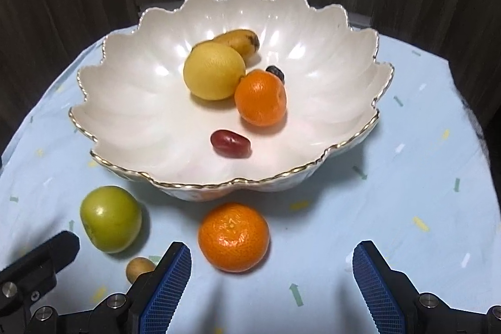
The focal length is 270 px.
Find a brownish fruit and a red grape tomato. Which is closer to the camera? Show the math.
Brownish fruit: pixel (240, 40), depth ≈ 26.0 cm
Red grape tomato: pixel (230, 143), depth ≈ 21.0 cm
Depths: 21.0 < 26.0
Closer: red grape tomato
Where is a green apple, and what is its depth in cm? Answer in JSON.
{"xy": [110, 218], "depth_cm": 15.6}
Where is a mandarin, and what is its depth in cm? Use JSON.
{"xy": [260, 97], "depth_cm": 20.9}
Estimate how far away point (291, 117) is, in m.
0.25
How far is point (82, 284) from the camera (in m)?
0.16
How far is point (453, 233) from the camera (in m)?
0.18
